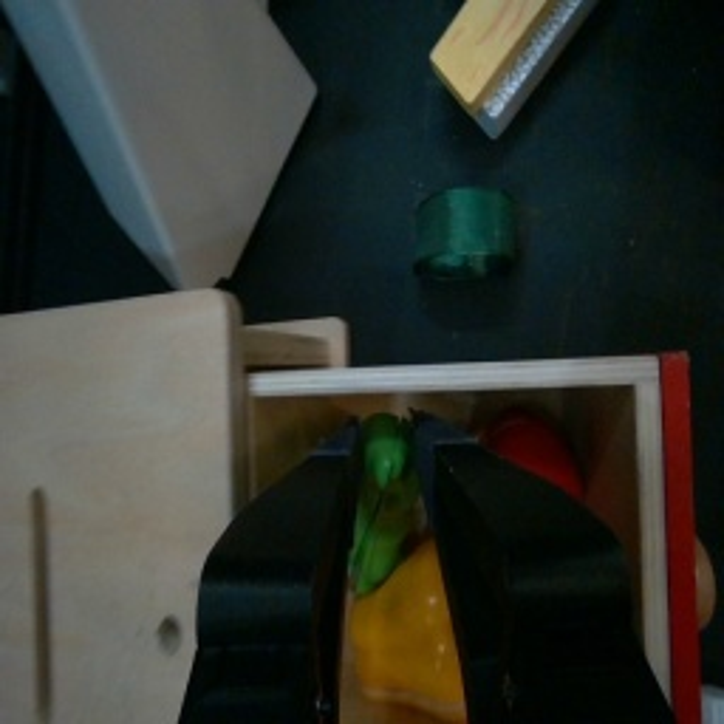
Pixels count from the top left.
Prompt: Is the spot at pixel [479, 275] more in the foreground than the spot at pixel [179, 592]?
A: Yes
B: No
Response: B

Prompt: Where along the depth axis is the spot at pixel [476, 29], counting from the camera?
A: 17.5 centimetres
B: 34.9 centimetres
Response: A

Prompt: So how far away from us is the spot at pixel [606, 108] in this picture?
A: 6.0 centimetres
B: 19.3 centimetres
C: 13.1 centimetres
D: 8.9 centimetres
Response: B

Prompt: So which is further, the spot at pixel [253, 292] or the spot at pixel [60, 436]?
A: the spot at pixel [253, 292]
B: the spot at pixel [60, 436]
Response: A

